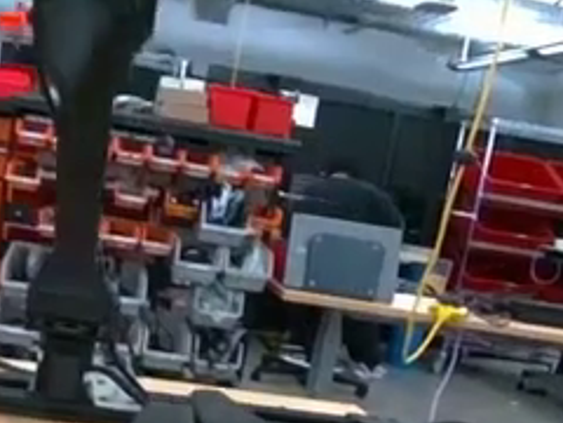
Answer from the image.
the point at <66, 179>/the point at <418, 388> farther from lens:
the point at <418, 388>
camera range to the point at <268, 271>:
2.38 meters
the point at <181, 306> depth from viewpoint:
2.38 meters
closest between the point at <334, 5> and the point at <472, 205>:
the point at <472, 205>
